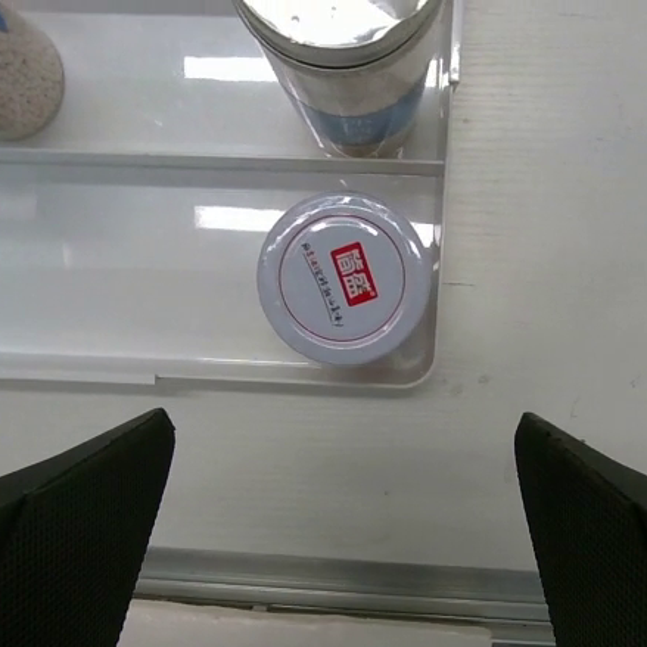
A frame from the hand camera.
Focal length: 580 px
**Question:** does the gripper need to shift left to line up with the white tray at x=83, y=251
**Answer:** yes

**Question:** What is the Euclidean distance from the gripper fingertips to the whitish silver-lidded cylinder at x=352, y=59?
**Answer:** 9.5 cm

